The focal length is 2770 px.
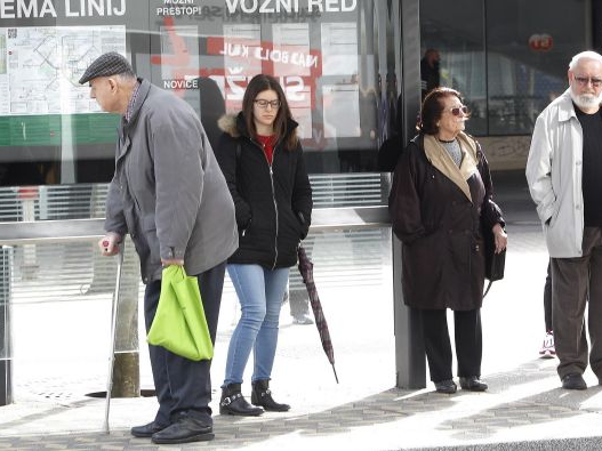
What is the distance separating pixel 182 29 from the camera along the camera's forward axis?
1459cm

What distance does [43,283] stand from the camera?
1458cm

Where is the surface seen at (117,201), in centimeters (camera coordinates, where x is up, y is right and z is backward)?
(11, -84, -1268)

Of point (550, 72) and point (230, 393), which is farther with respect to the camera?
point (550, 72)

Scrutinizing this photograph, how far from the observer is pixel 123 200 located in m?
12.5

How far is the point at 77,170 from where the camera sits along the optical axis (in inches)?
567

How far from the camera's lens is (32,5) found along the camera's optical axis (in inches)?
563

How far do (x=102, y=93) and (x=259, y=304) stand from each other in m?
1.89

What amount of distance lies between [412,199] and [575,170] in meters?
0.87

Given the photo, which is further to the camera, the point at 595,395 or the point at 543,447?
the point at 595,395

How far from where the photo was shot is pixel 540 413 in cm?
1324

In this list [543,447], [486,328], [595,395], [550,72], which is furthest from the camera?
[550,72]

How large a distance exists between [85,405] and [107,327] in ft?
1.61

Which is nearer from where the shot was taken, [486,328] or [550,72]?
[486,328]

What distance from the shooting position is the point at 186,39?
14.6 metres

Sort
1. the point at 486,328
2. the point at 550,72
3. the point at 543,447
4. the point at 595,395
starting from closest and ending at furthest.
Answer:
the point at 543,447
the point at 595,395
the point at 486,328
the point at 550,72

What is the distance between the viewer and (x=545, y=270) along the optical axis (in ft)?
83.0

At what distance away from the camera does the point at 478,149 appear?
14.9 m

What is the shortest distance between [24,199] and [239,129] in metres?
1.32

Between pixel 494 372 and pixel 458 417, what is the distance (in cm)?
260

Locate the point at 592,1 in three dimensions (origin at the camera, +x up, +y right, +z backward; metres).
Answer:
(3.79, 4.93, -46.81)

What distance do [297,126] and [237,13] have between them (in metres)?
0.97

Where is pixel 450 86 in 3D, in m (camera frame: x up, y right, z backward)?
(2.38, 2.55, -47.26)
